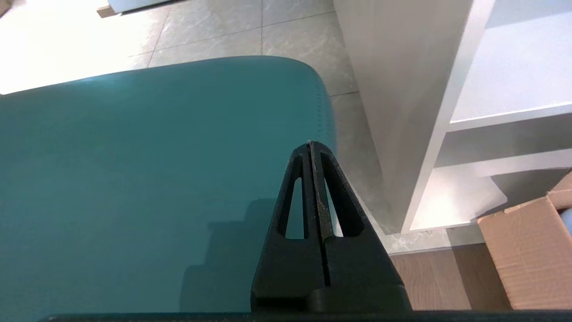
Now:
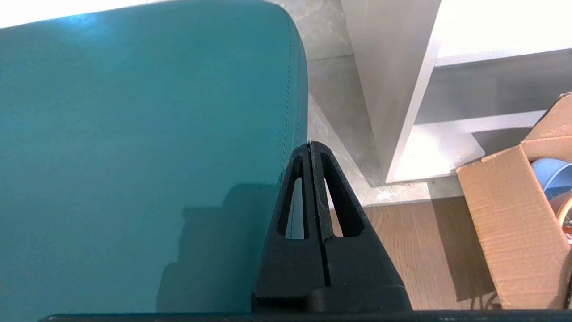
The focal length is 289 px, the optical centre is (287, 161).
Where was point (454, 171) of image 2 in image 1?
[474, 221]
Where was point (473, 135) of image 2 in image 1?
[492, 179]
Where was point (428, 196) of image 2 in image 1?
[448, 243]
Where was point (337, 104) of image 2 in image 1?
[345, 144]
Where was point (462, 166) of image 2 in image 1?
[484, 215]
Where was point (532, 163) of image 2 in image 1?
[561, 213]
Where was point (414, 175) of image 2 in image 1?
[432, 223]
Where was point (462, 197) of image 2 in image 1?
[486, 243]
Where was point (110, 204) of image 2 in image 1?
out of view
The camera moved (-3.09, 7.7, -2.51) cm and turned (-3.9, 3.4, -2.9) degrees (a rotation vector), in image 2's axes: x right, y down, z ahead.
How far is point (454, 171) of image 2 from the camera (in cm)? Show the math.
In image 1: (474, 221)
Lens distortion: small
Without the rotation = (474, 221) rotated by (3.9, -3.4, 2.9) degrees = (446, 207)
Shift in y = 207 − 171 = 36 px
Pixels from centre = 207 − 161 = 46 px
Depth = (focal length × move down − pixels from centre × move ahead) ÷ shift = (289 × 7.7 − 46 × (-2.51)) ÷ 36 = (2225.3 − (-115.46)) ÷ 36 = 2340.76 ÷ 36 = 65.0 cm
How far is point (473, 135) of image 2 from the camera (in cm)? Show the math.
In image 1: (492, 179)
Lens distortion: small
Without the rotation = (492, 179) rotated by (3.9, -3.4, 2.9) degrees = (466, 168)
Shift in y = 168 − 135 = 33 px
Pixels from centre = 168 − 161 = 7 px
Depth = (focal length × move down − pixels from centre × move ahead) ÷ shift = (289 × 7.7 − 7 × (-2.51)) ÷ 33 = (2225.3 − (-17.57)) ÷ 33 = 2242.87 ÷ 33 = 68.0 cm
